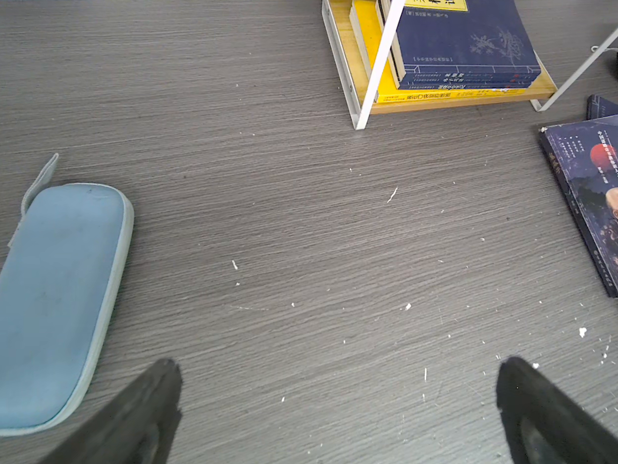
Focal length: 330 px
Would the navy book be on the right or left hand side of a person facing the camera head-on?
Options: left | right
left
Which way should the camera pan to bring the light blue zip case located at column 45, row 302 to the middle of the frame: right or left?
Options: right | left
left
